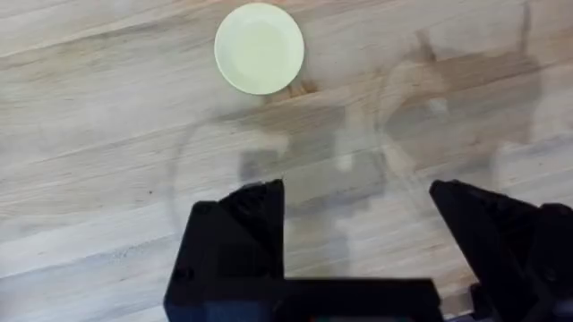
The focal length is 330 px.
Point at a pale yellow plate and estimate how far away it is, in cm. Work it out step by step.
Pixel: (260, 46)
Opposite edges: (214, 49), (304, 49)
Apparent size = 304 − 214 = 90 px
True size ≈ 11.7 cm
Distance from the camera = focal length × true size ÷ apparent size = 330 × 11.7 ÷ 90 = 42.9 cm
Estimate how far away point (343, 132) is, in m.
0.44
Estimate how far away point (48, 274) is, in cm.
43.8
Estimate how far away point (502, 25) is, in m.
0.44
